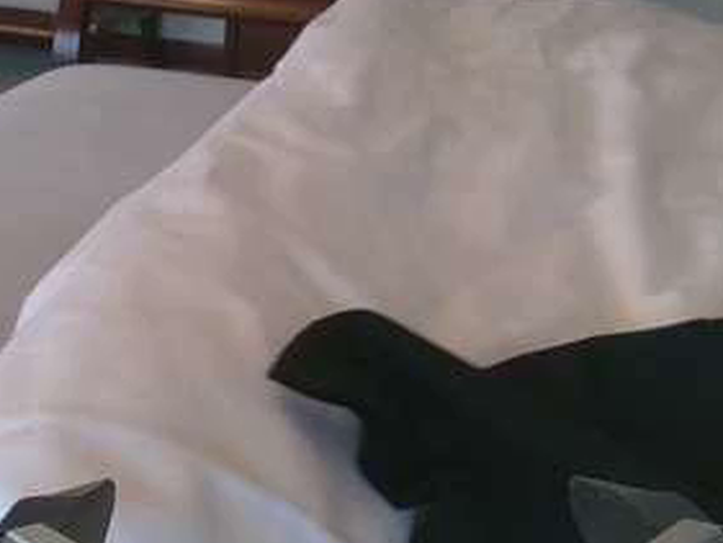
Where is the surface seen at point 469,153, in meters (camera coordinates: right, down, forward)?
(0.073, -0.080, 0.699)

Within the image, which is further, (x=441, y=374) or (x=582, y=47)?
(x=582, y=47)

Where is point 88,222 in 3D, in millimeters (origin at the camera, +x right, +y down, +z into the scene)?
(-267, -48, 981)

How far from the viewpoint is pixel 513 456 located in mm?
325

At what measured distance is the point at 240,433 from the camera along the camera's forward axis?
1.022ft

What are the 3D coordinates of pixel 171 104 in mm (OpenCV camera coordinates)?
(-272, -238, 1433)

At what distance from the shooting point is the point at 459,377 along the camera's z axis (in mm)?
334

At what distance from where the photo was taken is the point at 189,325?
1.151 ft

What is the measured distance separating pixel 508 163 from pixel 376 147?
0.097m

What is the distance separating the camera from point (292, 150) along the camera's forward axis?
0.594 meters

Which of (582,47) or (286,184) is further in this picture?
(582,47)

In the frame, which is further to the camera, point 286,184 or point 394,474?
point 286,184

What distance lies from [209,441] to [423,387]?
7.3 cm

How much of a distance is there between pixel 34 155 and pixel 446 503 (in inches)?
37.22

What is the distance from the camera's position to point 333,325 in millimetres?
342

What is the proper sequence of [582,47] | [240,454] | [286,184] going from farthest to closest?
1. [582,47]
2. [286,184]
3. [240,454]

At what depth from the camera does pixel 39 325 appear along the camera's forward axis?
36.3cm

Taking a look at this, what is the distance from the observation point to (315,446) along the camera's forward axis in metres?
0.324

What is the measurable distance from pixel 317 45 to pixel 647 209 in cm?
41.3

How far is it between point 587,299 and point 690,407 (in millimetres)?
141

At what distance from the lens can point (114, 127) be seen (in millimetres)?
1296

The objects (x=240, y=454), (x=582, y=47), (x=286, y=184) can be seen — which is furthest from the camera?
(x=582, y=47)

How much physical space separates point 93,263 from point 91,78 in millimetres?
1198
